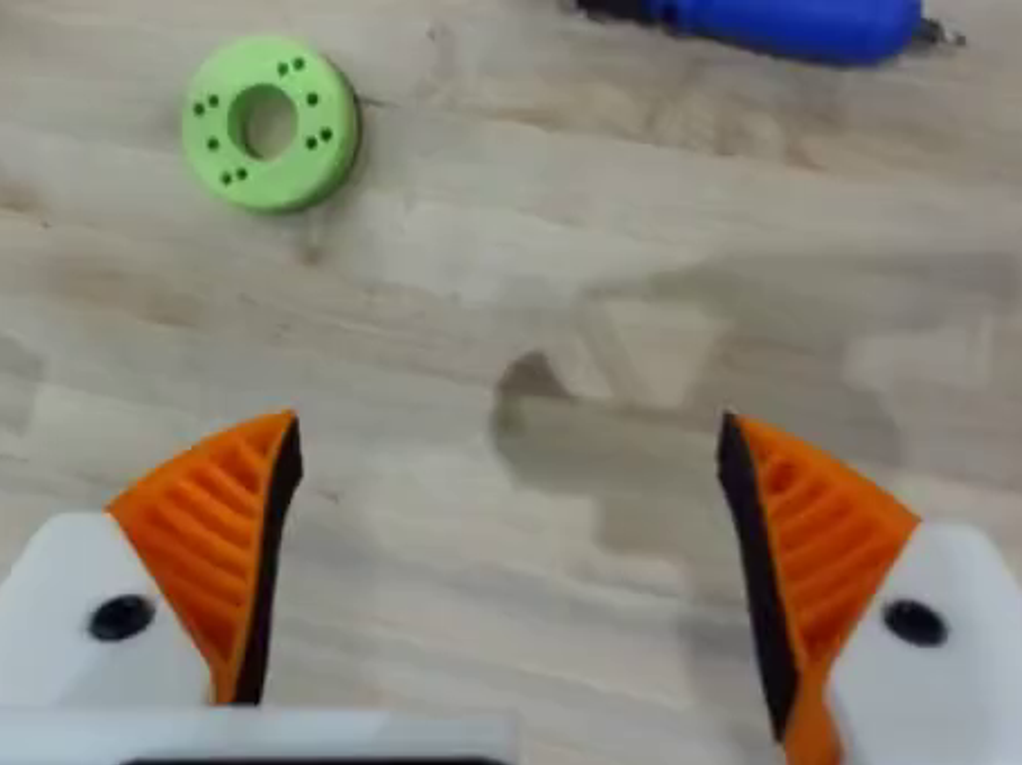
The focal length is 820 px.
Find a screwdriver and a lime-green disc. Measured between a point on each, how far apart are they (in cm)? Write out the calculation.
Screwdriver: at (836, 32), depth ≈ 35.6 cm
Lime-green disc: at (275, 183), depth ≈ 41.8 cm
Gap in the image plane ≈ 26.4 cm
Depth gap = 41.8 − 35.6 = 6.2 cm
Total distance = √(gap in the image plane² + depth gap²) = √(26.4² + 6.2²) = 27.1 cm
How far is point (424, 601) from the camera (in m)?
0.449
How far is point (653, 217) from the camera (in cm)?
41.4
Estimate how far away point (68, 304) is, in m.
0.461
